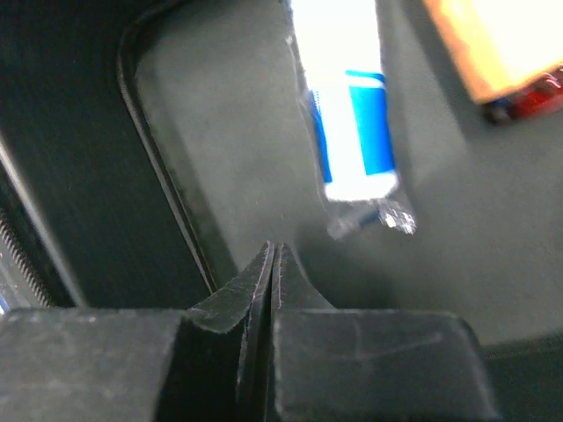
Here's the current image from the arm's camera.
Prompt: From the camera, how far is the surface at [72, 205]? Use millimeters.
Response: Roughly 128 millimeters.

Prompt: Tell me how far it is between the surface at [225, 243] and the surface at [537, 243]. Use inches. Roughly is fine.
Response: Roughly 6 inches.

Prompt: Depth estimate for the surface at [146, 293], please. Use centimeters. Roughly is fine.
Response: Roughly 15 centimeters.

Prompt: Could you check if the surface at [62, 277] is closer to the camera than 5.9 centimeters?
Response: No.

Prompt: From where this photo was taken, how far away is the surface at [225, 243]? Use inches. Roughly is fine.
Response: Roughly 7 inches.

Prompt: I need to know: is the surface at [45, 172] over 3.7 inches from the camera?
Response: Yes.

